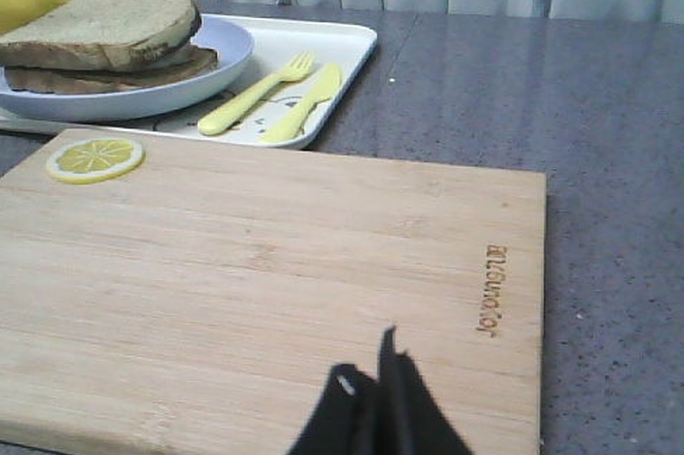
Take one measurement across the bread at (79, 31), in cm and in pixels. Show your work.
Physical size ≈ 14.8 cm
Opposite edges: (11, 31), (195, 31)
Size in the image = 195 - 11 = 184 px
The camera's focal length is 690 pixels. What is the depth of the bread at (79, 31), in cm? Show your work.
Depth = focal length * physical size / size in the image = 690 * 14.8 / 184 = 55.5 cm
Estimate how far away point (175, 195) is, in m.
0.413
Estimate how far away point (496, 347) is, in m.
0.301
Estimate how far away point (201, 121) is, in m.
0.513
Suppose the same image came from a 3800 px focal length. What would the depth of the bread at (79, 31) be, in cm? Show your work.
Depth = focal length * physical size / size in the image = 3800 * 14.8 / 184 = 305.7 cm
